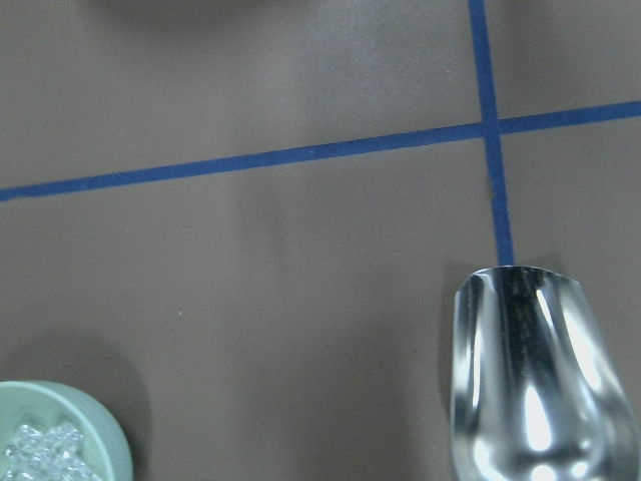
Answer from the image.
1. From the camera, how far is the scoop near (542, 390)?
26.1 centimetres
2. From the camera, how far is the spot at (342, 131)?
31.5 centimetres
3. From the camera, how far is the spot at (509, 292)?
27.7 centimetres
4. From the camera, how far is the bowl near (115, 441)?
30.1 centimetres
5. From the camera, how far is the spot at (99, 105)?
34.4 centimetres
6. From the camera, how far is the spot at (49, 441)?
33.0 centimetres
